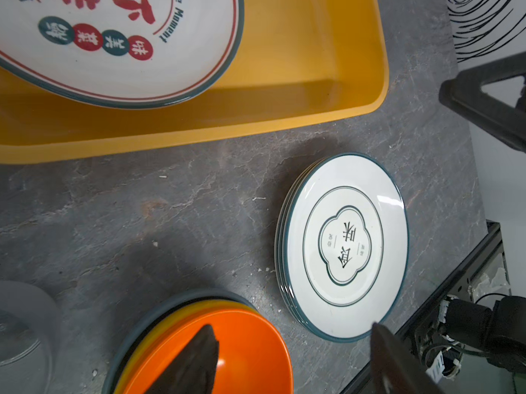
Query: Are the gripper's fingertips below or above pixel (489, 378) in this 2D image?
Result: In the 2D image, the gripper's fingertips are above pixel (489, 378).
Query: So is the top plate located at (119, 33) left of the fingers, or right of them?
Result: The top plate located at (119, 33) lies to the gripper's left.
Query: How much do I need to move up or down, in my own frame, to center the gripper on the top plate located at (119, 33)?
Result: To line the gripper up with the top plate located at (119, 33) in its own frame, it must move 0.101 metres up.
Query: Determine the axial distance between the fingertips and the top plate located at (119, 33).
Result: The gripper's remaining advance to be level with the top plate located at (119, 33) is 0.160 metres.
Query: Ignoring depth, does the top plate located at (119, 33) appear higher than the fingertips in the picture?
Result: Yes.
